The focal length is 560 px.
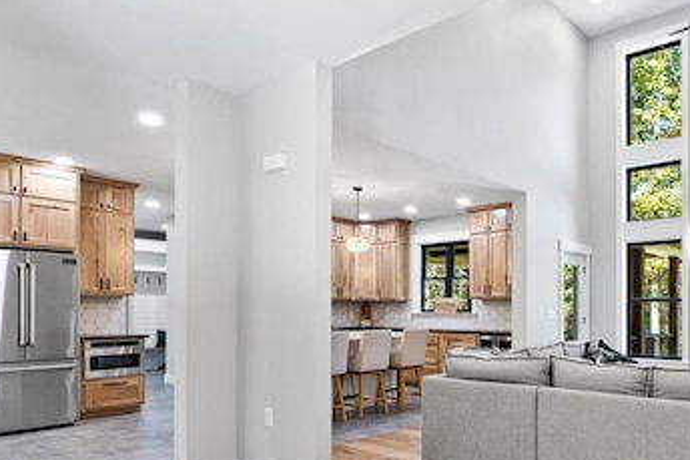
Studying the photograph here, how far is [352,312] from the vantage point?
31.3 feet

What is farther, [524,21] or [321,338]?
[524,21]

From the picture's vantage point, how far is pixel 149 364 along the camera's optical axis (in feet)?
38.8

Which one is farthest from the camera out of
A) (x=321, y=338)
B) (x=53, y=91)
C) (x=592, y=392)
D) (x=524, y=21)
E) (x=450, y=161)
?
(x=524, y=21)

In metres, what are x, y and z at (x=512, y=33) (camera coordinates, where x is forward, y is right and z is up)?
(6.99, 2.11, 2.41)

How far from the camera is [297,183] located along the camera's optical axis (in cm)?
371

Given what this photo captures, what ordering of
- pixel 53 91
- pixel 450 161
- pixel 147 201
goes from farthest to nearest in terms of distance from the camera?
pixel 147 201 → pixel 450 161 → pixel 53 91

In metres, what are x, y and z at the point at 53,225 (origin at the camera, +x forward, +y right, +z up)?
(6.53, -2.90, -0.02)

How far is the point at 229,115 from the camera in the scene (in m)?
4.30

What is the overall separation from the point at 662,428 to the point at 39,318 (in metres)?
5.85

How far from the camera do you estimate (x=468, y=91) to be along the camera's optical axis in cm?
613

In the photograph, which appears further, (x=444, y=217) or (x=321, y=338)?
(x=444, y=217)

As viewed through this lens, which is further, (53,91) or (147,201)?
(147,201)

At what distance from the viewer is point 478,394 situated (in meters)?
3.37

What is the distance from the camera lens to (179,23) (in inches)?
133

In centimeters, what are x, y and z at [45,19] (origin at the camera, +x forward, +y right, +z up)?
(350, -151, 107)

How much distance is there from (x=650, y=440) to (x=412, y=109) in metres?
3.74

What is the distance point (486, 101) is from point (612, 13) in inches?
131

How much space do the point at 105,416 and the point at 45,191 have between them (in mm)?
2477

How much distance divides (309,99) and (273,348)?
1.60 metres

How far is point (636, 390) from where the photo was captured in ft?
8.79

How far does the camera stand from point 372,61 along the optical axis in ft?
16.6

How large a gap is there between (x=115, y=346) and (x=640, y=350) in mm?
7018
